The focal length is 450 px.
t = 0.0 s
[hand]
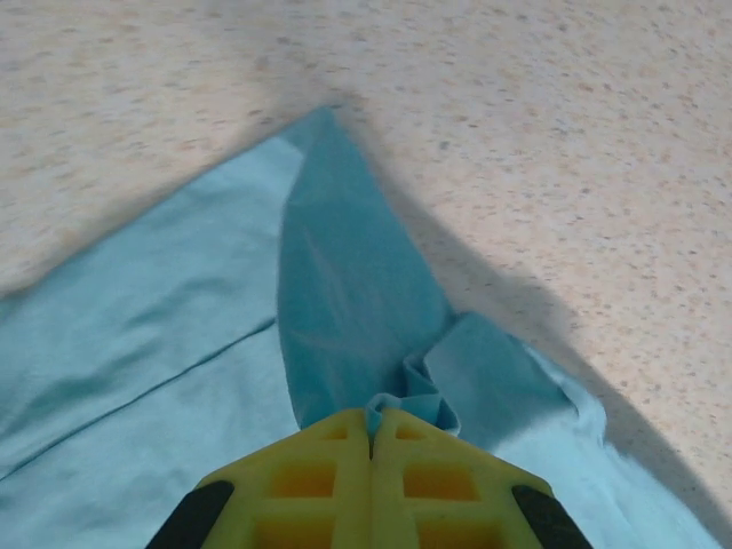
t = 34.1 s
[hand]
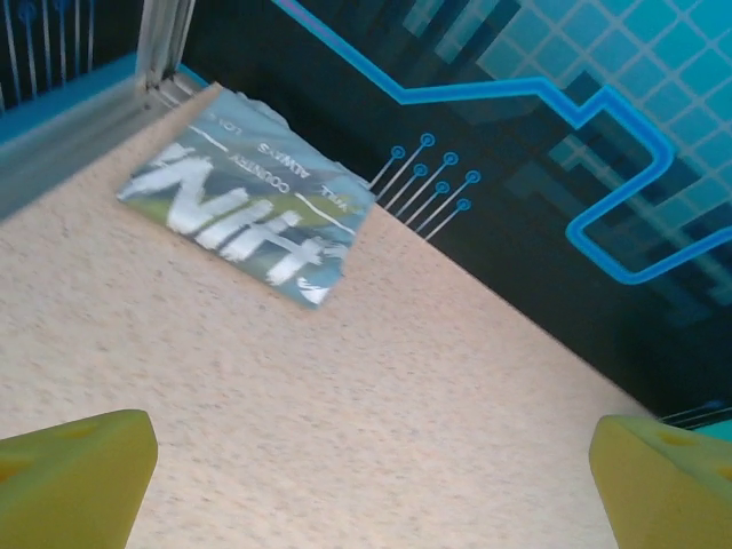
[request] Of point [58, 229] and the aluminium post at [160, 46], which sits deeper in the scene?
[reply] aluminium post at [160, 46]
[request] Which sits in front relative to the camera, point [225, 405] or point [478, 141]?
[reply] point [225, 405]
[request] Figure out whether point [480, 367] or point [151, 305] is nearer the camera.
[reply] point [151, 305]
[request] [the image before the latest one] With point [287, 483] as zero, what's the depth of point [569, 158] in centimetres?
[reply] 19.4
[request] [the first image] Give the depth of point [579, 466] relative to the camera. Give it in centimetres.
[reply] 26.4
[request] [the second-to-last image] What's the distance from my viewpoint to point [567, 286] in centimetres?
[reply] 26.8
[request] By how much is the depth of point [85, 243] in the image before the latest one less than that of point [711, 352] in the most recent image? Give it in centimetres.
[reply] 40.4
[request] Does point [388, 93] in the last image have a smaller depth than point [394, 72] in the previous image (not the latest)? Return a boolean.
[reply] false
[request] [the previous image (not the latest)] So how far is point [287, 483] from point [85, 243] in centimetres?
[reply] 18.5
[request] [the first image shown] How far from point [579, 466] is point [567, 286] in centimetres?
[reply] 10.8
